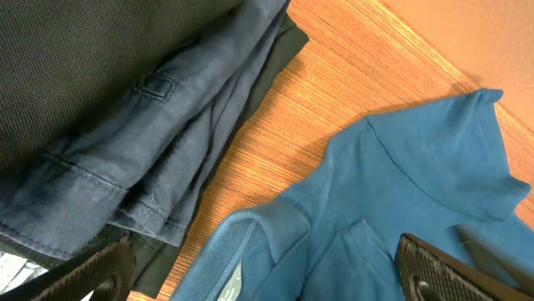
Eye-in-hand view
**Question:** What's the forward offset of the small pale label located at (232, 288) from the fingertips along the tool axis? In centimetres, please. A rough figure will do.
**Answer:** 9

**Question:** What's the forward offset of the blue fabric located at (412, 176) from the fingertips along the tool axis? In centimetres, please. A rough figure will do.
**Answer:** 20

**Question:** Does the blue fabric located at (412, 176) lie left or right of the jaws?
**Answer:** right

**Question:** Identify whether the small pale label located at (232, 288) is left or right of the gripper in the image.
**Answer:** left

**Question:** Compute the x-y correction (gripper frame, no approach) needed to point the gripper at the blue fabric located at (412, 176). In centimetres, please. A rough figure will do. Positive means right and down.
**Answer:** (17, 9)

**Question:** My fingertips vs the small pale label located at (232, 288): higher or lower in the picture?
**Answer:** higher

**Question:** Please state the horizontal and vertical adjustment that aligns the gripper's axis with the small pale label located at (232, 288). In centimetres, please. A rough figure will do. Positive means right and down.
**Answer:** (-3, 14)

